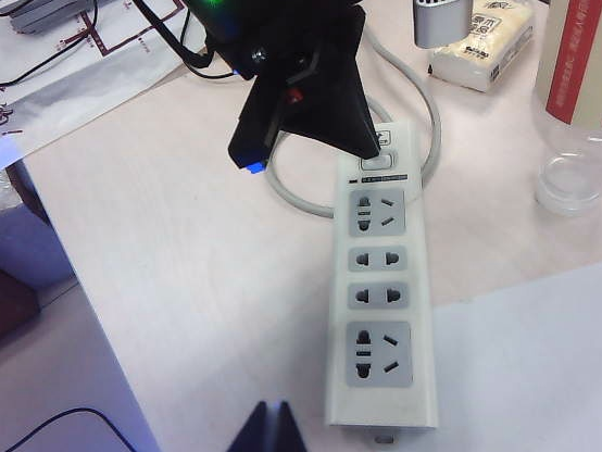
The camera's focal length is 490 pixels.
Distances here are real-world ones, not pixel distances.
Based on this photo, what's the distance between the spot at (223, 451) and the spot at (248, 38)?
about 0.226 m
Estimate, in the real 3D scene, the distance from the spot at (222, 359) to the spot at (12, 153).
about 0.319 m
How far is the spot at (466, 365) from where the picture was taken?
about 0.282 m
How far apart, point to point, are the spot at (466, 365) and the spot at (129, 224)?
about 0.274 m
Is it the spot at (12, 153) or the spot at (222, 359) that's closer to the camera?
the spot at (222, 359)
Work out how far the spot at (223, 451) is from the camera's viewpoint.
about 0.291 m
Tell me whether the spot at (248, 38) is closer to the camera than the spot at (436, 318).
yes
